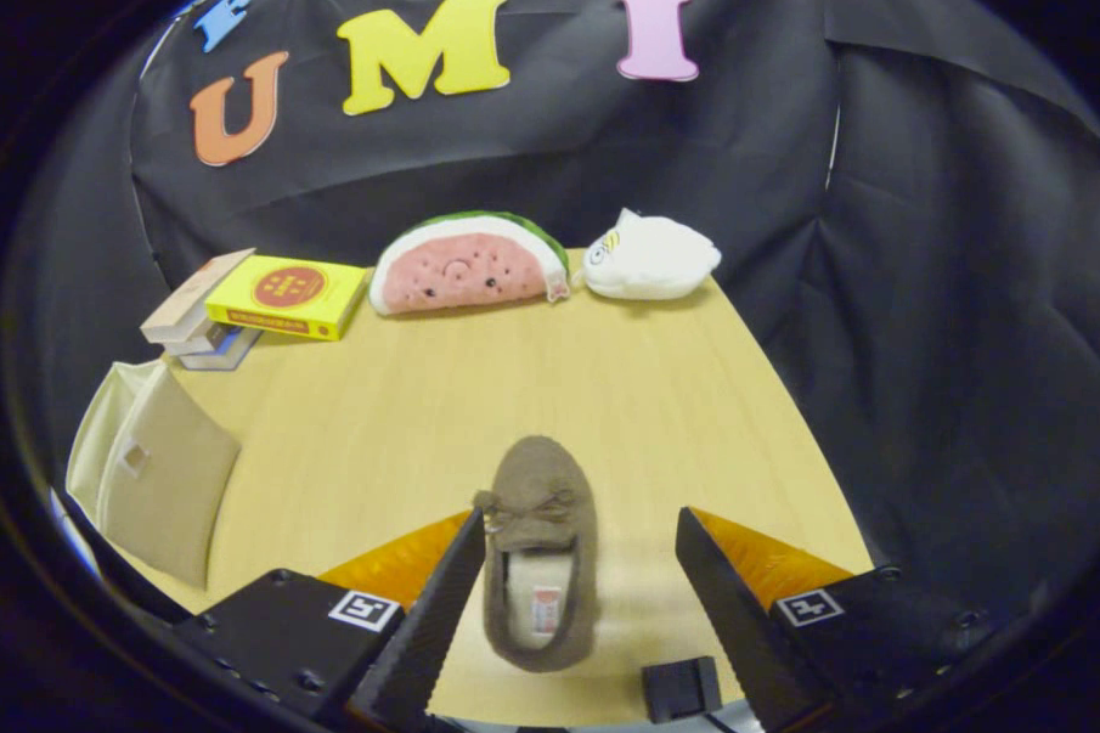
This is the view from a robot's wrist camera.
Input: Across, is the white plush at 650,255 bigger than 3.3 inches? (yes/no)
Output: Yes
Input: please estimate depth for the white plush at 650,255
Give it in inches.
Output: 20.5 inches
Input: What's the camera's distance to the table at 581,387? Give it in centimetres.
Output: 44.6 centimetres
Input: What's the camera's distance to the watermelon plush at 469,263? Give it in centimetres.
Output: 51.3 centimetres
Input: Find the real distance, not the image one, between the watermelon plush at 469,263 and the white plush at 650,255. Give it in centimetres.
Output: 24.9 centimetres
